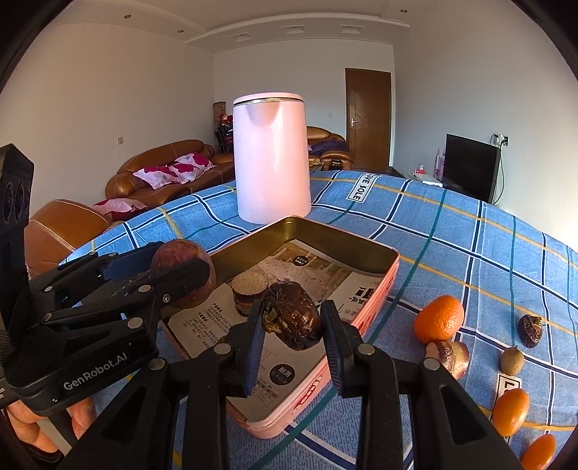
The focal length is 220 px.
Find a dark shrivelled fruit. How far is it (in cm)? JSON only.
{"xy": [289, 315], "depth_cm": 9.8}
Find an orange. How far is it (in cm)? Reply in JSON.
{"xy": [440, 319], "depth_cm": 13.8}
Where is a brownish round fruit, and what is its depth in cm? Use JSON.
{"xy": [175, 252], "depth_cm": 13.1}
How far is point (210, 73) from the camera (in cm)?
320.4
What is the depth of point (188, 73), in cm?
267.0
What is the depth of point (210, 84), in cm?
331.9
